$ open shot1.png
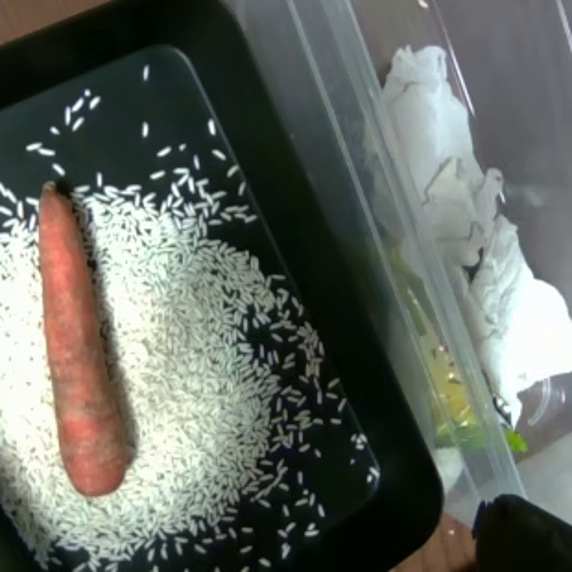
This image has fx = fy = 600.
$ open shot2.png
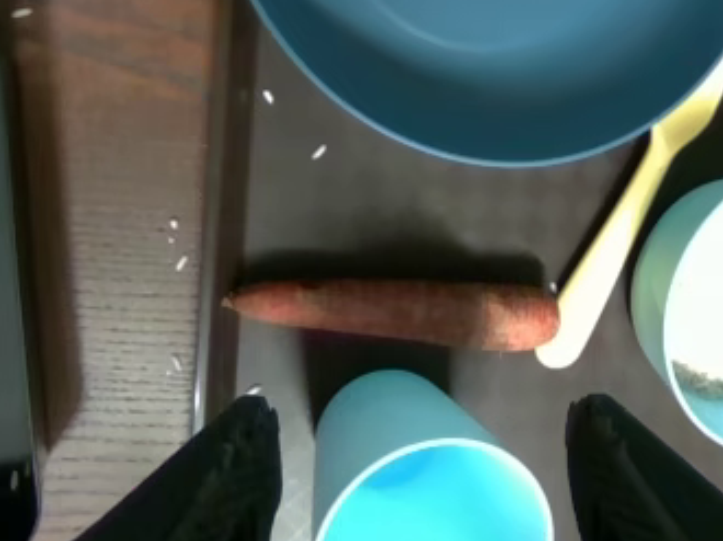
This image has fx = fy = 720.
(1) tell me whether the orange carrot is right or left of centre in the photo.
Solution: right
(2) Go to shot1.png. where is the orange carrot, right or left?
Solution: left
